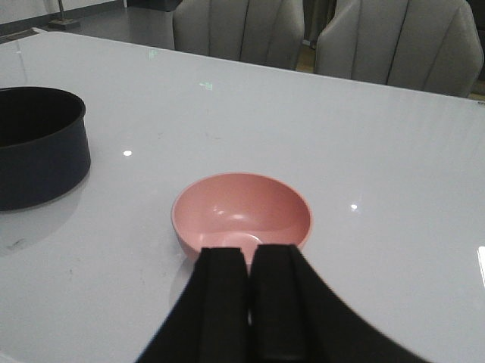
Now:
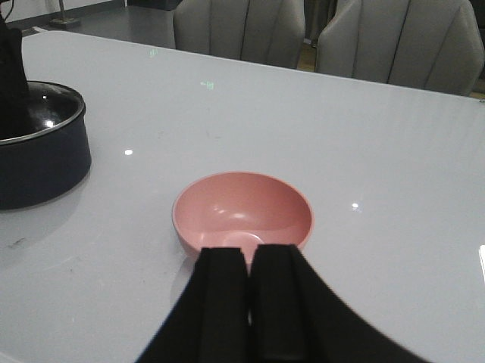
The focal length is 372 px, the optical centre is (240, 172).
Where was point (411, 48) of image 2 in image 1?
[409, 50]
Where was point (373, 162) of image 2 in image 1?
[372, 163]
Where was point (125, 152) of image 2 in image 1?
[124, 153]
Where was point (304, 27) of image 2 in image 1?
[303, 28]
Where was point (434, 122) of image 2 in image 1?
[433, 123]
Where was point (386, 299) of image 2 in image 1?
[384, 299]
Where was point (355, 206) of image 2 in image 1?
[354, 206]
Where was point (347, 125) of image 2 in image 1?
[346, 126]
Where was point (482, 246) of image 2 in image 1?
[481, 248]
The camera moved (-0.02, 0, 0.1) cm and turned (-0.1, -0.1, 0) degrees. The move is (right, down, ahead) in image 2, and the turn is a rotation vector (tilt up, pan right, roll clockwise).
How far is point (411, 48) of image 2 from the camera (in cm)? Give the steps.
Same point in image 1: (409, 50)
Lens distortion: small
With the camera's turn undone = (409, 50) rotated by (0.1, 0.1, 0) degrees = (410, 49)
Disparity in x = 410 − 411 = -1 px, too small to triangulate
Estimated depth ≈ 116.6 cm
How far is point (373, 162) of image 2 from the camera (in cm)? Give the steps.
Same point in image 1: (372, 163)
Lens distortion: small
With the camera's turn undone = (372, 163) rotated by (0.1, 0.1, 0) degrees = (373, 162)
Disparity in x = 373 − 373 = 0 px, too small to triangulate
Estimated depth ≈ 55.1 cm
